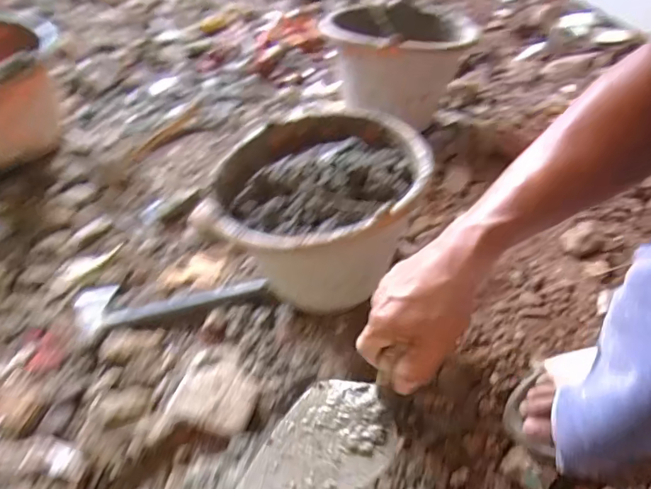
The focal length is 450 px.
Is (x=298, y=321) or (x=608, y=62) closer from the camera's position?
(x=298, y=321)

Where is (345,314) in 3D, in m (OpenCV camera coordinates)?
(0.030, 0.105, 0.680)

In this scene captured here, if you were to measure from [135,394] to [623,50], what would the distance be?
4.193 feet

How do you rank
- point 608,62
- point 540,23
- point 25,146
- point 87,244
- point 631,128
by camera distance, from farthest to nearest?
1. point 540,23
2. point 608,62
3. point 25,146
4. point 87,244
5. point 631,128

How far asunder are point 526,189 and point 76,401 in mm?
584

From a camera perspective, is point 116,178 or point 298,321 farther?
point 116,178

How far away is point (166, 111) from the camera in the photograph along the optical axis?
3.480 feet

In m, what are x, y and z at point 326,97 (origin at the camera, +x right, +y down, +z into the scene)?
(0.002, -0.338, 1.047)

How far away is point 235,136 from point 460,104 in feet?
1.658

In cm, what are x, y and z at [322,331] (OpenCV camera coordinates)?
(-0.4, 13.0, 67.5)

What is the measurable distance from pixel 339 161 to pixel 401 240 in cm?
22.2

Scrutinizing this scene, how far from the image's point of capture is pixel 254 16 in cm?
134.6

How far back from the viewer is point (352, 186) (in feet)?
1.878

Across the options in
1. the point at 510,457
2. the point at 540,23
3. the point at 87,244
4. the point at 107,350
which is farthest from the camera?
the point at 540,23

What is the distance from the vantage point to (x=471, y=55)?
1.126 meters

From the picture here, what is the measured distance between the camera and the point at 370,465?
0.359 metres

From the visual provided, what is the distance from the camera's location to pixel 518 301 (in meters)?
0.643

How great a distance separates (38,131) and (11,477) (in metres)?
0.621

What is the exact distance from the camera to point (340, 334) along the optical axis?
67.9 cm

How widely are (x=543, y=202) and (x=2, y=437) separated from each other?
642mm

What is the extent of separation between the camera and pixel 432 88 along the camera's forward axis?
910mm

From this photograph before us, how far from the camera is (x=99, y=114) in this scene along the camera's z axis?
1.089 metres

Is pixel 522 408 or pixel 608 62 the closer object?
pixel 522 408
